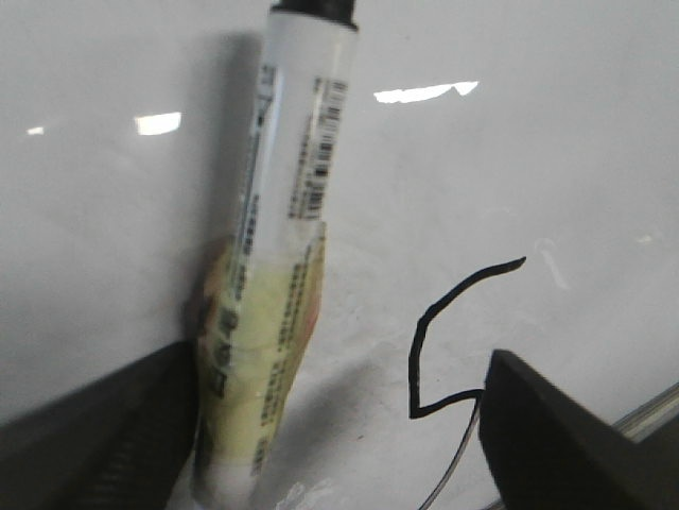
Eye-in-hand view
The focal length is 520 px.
**Question:** Compute the depth of the white marker seen at 297,158 in camera coordinates.
**Answer:** 81 millimeters.

**Question:** Between point 178,356 and point 348,440, how much farther out is the latter?
**Answer:** 45 millimeters.

**Question:** From this vantage point, how far off is point 106,261?
**Answer:** 92 millimeters.

